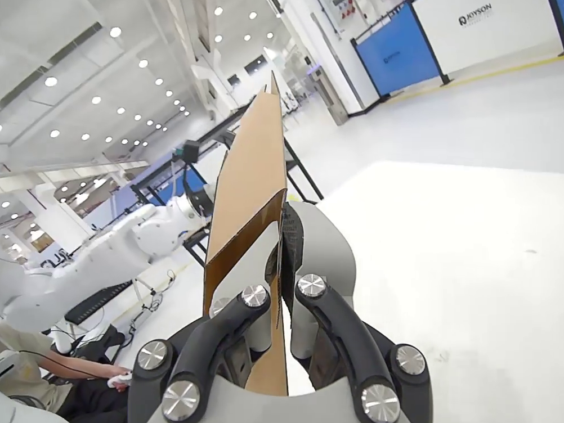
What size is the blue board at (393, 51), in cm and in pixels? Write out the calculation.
Real size ≈ 86.7 cm
Edge pixels: (382, 26), (408, 85)
Size in pixels = √((408 - 382)² + (85 - 26)²) = 64 px
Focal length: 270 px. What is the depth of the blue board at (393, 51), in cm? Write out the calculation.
Distance from the camera = focal length · real size / size in pixels = 270 · 86.7 / 64 = 365.8 cm
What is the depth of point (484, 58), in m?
2.86
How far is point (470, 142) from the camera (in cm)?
202.8
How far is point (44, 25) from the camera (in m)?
3.28
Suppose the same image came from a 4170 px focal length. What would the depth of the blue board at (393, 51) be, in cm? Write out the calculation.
Distance from the camera = focal length · real size / size in pixels = 4170 · 86.7 / 64 = 5649.0 cm
